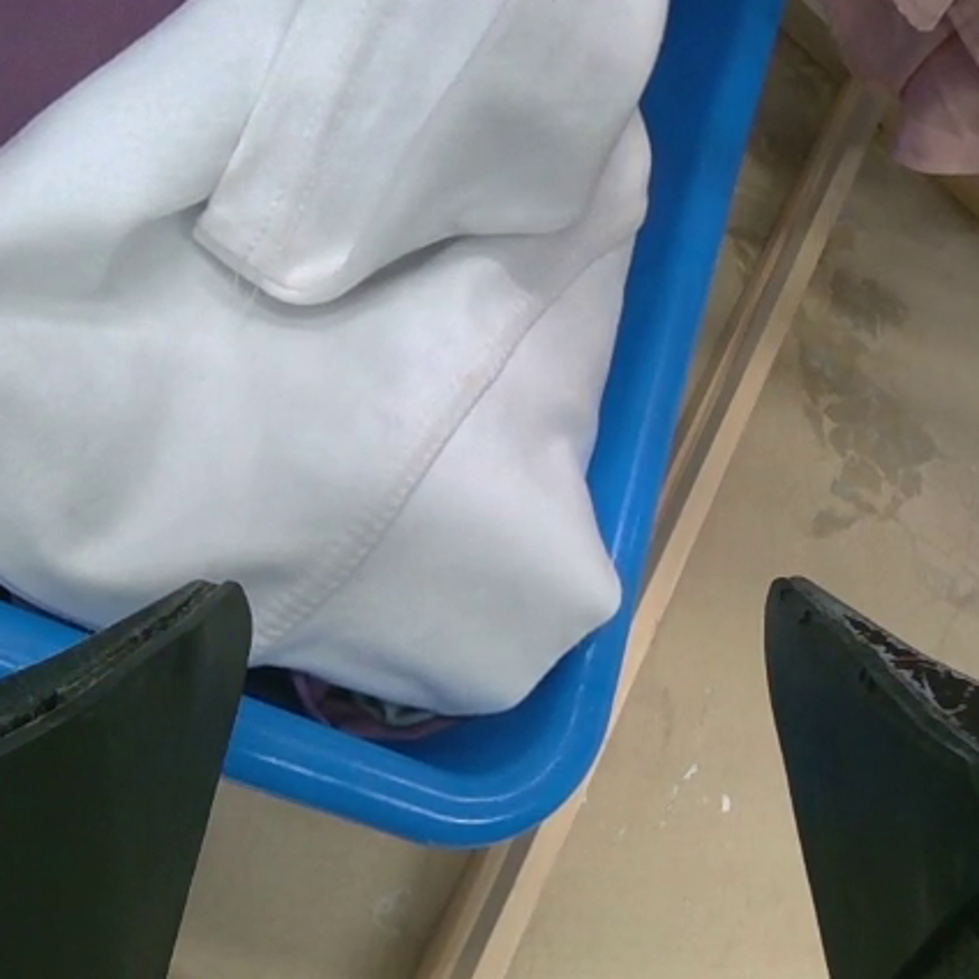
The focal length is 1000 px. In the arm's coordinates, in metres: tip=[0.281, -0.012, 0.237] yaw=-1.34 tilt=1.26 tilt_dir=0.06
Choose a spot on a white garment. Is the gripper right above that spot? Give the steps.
White garment: pixel (324, 333)
Spot straight below the gripper: (285, 699)
Error right in the image ≈ -0.011 m (measured in the arm's xy plane; from this camera angle, the point appears right of the landing spot)
Error up in the image ≈ 0.081 m
Image right, in the arm's axes = (cos(yaw), sin(yaw)) = (cos(-1.34), sin(-1.34)) = (0.229, -0.973)
Image up, in the arm's axes = (-sin(yaw), cos(yaw)) = (0.973, 0.229)
Move = error right × image right + error up × image up = -0.011 × (0.229, -0.973) + 0.081 × (0.973, 0.229) = (0.076, 0.029) m
Target = tip + move = (0.281, -0.012) + (0.076, 0.029) = (0.357, 0.017) m
Distance to move = √(0.076² + 0.029²) = 0.081 m
Lined up (within 0.02 m)? 0.081 ≥ 0.02, so no
